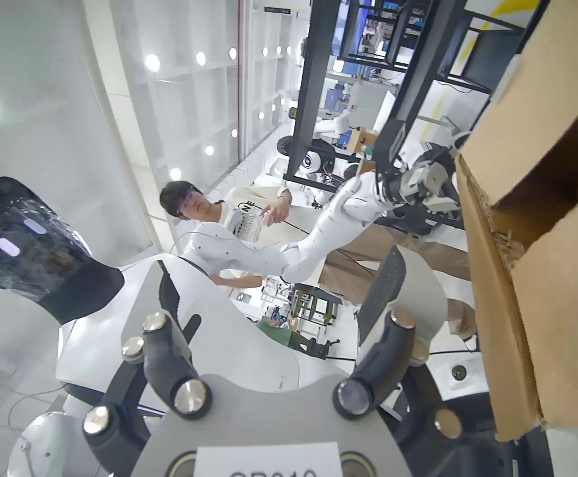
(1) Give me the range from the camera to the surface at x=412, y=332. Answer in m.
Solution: Roughly 0.070 m.
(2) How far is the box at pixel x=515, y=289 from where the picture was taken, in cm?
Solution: 14.8 cm or so.
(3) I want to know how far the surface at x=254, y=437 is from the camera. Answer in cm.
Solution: I'd estimate 5.1 cm.
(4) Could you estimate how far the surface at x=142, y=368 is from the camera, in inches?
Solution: That's 2.9 in.
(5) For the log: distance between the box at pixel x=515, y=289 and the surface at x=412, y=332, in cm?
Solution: I'd say 14.9 cm.
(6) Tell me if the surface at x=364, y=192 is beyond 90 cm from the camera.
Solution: no
